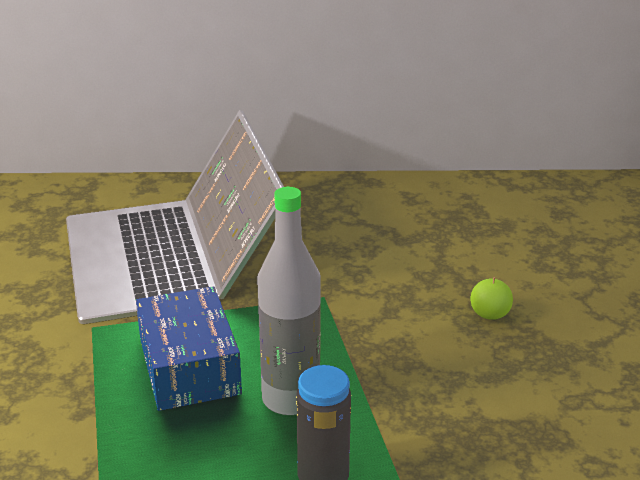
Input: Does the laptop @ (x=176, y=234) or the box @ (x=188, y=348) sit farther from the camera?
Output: The laptop
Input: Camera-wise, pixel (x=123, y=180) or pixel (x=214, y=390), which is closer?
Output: Pixel (x=214, y=390)
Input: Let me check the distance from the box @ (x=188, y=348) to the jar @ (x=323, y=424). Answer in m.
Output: 0.25 m
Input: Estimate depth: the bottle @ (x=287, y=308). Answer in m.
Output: 1.13 m
